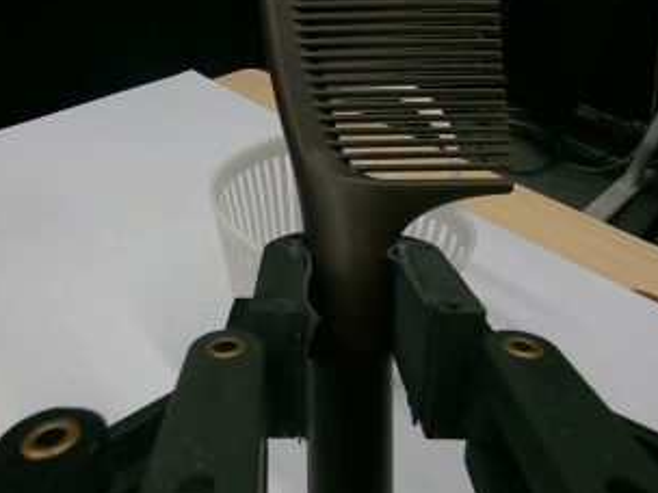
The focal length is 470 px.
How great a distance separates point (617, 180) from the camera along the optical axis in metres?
1.552

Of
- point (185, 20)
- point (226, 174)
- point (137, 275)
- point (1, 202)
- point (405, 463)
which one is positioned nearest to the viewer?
point (405, 463)

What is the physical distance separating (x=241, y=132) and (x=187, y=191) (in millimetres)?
108

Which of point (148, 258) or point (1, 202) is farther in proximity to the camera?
point (1, 202)

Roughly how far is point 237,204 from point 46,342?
0.145 metres

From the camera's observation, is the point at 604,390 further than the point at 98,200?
No

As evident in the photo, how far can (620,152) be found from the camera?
1.729 meters

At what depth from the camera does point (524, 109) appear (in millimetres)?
1810

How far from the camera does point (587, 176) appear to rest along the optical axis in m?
1.637

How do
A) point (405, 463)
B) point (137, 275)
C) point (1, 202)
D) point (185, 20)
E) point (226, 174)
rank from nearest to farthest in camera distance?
point (405, 463)
point (226, 174)
point (137, 275)
point (1, 202)
point (185, 20)

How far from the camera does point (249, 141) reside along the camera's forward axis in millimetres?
465

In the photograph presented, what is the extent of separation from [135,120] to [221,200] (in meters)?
0.299

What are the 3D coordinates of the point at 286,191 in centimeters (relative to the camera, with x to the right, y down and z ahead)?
(-2.7, -3.5, 29.5)

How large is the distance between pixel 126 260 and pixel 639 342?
342 mm

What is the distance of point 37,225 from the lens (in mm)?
361

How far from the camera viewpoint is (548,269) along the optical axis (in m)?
0.338

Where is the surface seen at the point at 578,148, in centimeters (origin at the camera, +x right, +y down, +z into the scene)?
(91.2, -36.1, 175.3)

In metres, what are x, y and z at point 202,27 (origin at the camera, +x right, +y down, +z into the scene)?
(-0.282, -0.489, 1.031)

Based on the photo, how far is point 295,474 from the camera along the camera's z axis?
0.747ft

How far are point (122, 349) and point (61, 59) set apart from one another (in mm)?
753

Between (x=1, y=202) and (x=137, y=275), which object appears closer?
(x=137, y=275)

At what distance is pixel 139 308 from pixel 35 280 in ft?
0.275

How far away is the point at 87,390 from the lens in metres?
0.257
